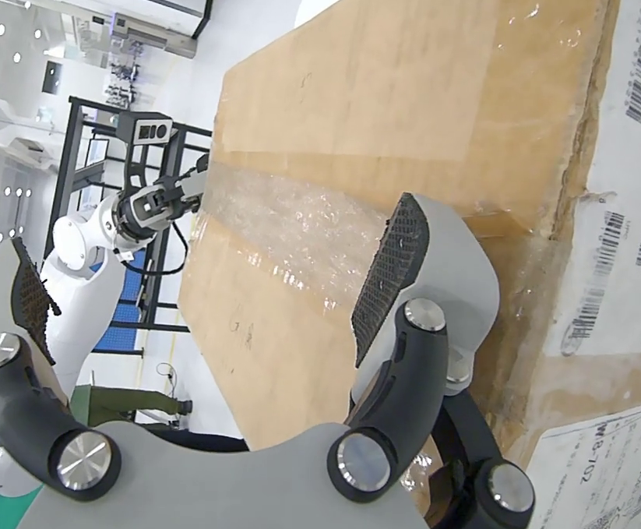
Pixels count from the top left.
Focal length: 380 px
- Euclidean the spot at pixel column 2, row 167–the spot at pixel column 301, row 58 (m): 6.38
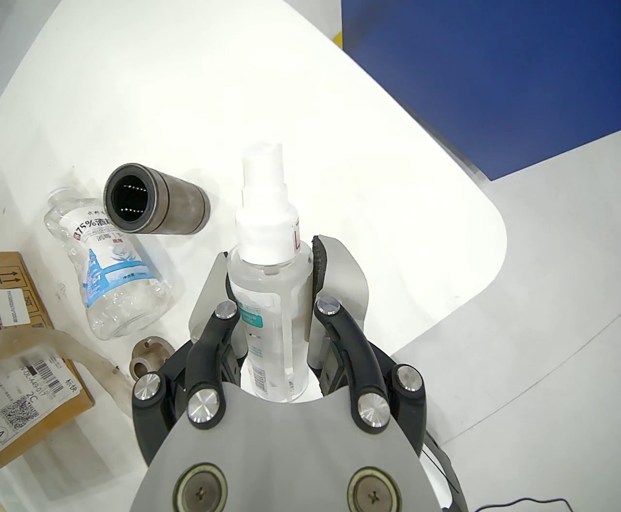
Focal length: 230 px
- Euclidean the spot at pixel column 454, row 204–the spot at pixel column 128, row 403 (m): 0.39
